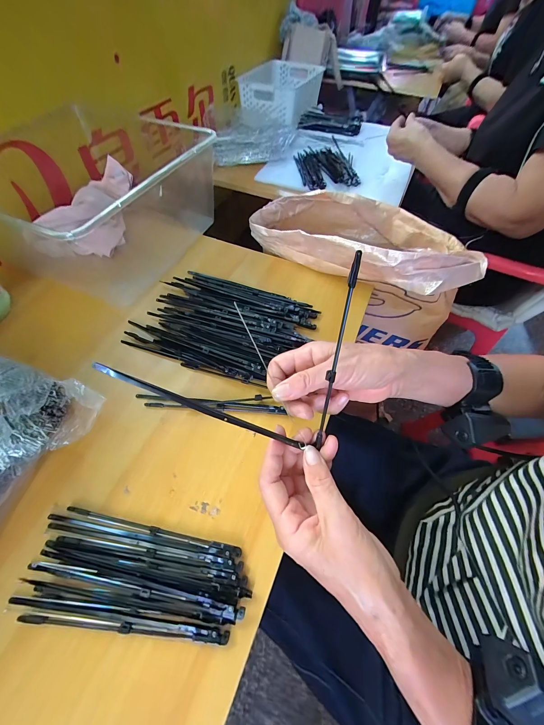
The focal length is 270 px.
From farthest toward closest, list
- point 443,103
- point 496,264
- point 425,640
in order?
point 443,103, point 496,264, point 425,640

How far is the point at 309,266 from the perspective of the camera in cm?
45.3

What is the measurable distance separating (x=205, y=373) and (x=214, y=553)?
193 millimetres

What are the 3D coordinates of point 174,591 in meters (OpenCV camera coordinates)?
(-0.084, 0.198, 0.232)

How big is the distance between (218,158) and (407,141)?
47.0cm

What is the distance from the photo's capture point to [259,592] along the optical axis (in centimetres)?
23.8

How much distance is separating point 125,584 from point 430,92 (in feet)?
5.63

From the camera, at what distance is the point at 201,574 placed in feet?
0.79

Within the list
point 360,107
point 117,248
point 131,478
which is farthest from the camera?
point 360,107

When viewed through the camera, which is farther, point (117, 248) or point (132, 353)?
point (117, 248)

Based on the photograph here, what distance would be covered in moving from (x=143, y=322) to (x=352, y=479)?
392mm

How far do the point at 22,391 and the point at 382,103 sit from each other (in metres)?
1.63

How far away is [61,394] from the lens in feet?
0.93

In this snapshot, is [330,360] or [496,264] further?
[496,264]

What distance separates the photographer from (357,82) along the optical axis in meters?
1.04

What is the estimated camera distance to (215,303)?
0.39m

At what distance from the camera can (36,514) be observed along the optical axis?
266 mm

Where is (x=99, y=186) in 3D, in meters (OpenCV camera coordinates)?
(-0.322, -0.329, 0.503)

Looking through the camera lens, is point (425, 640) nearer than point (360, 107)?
Yes

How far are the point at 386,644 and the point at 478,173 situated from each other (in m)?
0.67

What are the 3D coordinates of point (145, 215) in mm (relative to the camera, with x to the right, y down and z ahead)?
(-242, -280, 515)

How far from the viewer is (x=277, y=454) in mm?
222

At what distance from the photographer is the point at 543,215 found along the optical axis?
0.44 meters
